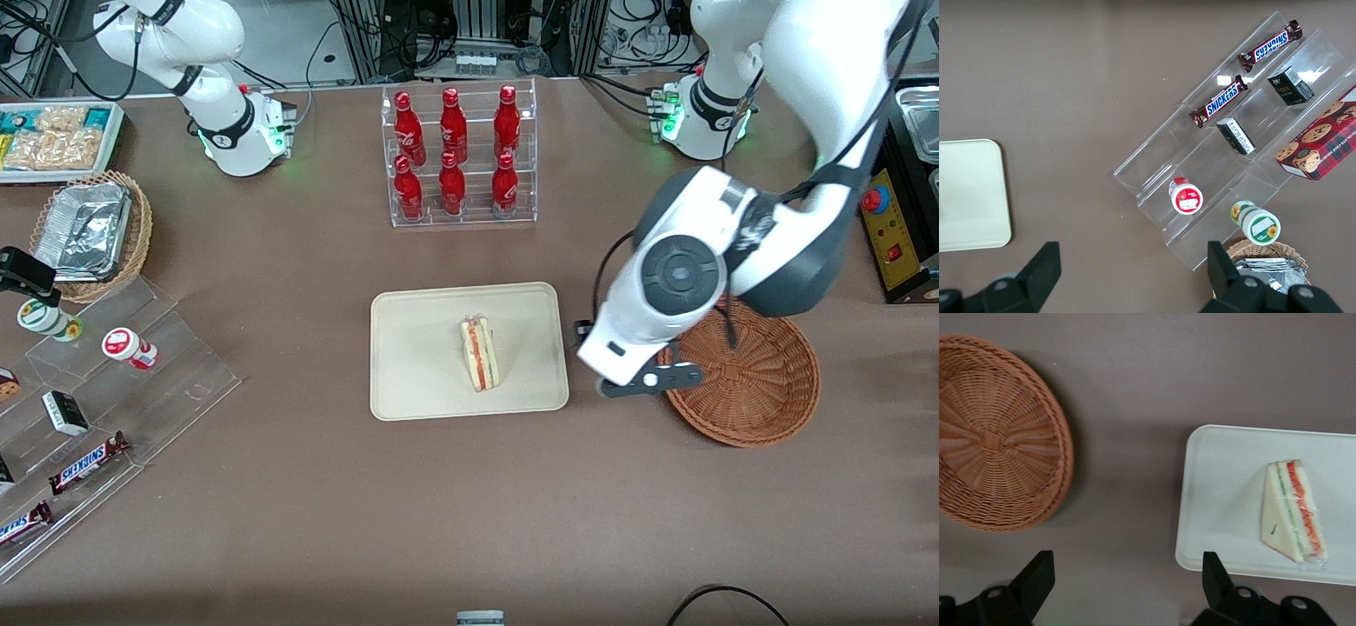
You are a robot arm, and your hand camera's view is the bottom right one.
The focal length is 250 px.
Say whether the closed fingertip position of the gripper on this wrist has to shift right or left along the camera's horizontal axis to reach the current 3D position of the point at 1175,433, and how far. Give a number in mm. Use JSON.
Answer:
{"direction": "right", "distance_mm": 53}

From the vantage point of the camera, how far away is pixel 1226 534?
1.451 feet

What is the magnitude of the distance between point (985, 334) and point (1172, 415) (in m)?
0.299

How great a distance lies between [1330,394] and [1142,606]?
496 mm

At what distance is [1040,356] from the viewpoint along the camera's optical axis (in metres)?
0.371

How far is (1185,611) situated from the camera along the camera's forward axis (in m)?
0.510

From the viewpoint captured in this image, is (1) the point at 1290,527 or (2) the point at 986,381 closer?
(1) the point at 1290,527

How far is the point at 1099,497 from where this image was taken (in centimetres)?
44.1

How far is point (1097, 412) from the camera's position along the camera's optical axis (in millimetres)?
392

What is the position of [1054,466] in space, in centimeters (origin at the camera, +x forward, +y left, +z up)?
(41.1, 15.4, 1.0)

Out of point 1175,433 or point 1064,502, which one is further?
point 1064,502

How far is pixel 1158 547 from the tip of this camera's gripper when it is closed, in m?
0.315

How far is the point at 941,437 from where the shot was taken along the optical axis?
41.7 centimetres

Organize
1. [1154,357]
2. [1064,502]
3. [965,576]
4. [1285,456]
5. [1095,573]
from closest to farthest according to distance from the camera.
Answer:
[1154,357] < [1285,456] < [1064,502] < [1095,573] < [965,576]

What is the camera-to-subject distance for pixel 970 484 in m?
0.440

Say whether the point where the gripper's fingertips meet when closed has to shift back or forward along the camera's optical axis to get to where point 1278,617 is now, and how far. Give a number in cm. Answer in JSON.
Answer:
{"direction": "back", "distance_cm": 6.8}

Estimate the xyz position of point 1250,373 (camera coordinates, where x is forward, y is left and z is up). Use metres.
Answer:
(0.357, -0.144, 0.140)

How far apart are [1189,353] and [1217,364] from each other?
0.043m

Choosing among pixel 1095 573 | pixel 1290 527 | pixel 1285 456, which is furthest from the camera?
pixel 1095 573

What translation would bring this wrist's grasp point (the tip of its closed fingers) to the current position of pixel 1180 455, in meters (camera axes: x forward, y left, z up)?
(0.241, -0.062, 0.080)

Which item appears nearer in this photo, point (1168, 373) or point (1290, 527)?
point (1290, 527)

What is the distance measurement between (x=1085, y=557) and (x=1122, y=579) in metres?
0.085

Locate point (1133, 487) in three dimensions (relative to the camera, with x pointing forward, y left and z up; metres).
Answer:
(0.429, 0.027, -0.023)

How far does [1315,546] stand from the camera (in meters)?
0.309

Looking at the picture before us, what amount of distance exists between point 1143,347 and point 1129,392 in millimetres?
64

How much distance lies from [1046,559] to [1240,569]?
41.6cm

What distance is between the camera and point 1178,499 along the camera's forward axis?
0.430 meters
